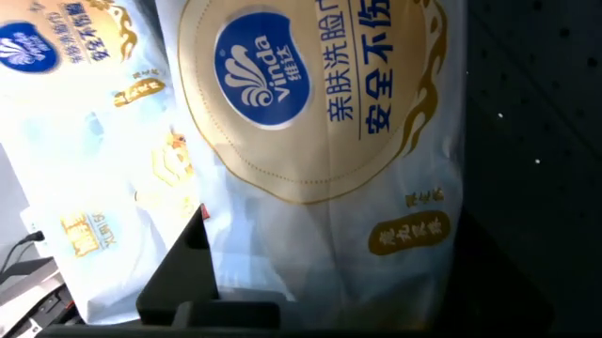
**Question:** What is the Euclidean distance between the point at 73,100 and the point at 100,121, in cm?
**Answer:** Looks like 1.4 centimetres.

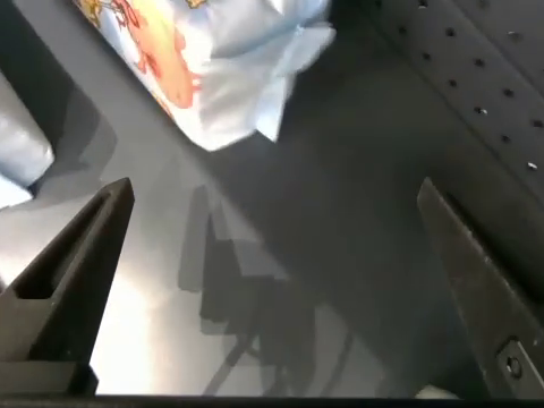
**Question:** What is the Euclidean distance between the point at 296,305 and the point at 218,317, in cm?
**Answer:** Looks like 4.5 centimetres.

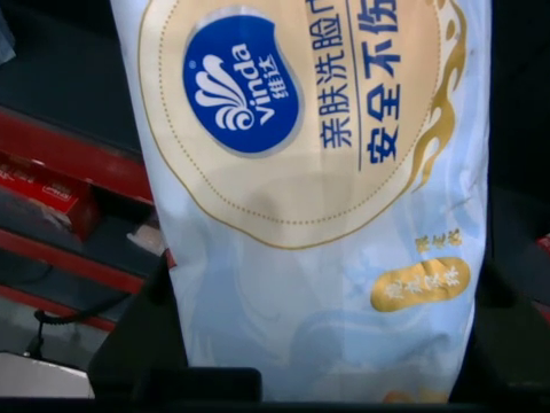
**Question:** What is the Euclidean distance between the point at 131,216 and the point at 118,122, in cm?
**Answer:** Looks like 41.8 centimetres.

